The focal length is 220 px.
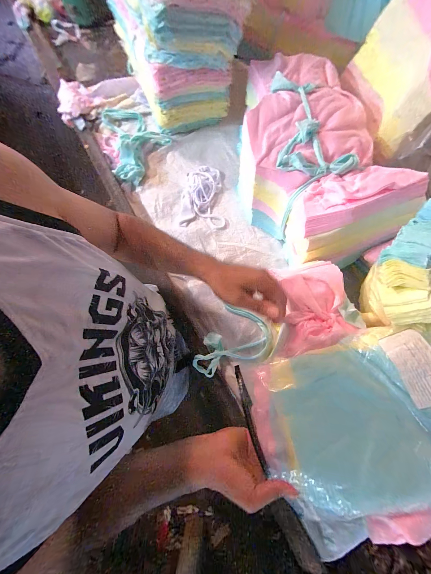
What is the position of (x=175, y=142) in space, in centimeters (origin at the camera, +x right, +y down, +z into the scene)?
(-12.3, -44.7, 68.3)

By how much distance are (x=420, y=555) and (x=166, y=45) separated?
221.1cm

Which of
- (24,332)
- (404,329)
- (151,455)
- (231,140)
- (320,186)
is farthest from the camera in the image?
(231,140)

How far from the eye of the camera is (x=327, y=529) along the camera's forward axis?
43.7 centimetres

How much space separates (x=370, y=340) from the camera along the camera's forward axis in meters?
0.322

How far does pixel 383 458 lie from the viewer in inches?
11.87

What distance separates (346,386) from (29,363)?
38.1 cm

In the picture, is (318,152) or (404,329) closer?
(404,329)

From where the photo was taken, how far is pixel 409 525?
299 millimetres

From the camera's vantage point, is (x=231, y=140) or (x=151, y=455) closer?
(x=151, y=455)

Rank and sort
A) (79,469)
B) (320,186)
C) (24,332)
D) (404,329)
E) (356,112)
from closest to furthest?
1. (24,332)
2. (79,469)
3. (404,329)
4. (320,186)
5. (356,112)

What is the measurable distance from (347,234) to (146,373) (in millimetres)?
441

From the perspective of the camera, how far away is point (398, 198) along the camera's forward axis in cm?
38.9

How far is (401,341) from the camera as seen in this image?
11.77 inches

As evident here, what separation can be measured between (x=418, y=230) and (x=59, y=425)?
48.2 centimetres

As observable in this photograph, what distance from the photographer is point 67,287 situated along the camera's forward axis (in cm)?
22.6

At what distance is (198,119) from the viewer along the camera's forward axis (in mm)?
654

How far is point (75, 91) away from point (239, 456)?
3.470 ft

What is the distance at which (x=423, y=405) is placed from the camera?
28.4 cm

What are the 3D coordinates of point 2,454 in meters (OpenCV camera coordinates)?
(-0.153, 0.120, 0.159)

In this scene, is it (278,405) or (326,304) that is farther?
(326,304)

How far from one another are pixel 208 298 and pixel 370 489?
0.421 meters

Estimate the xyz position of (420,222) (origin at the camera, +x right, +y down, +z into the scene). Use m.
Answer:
(0.289, -0.091, 0.312)
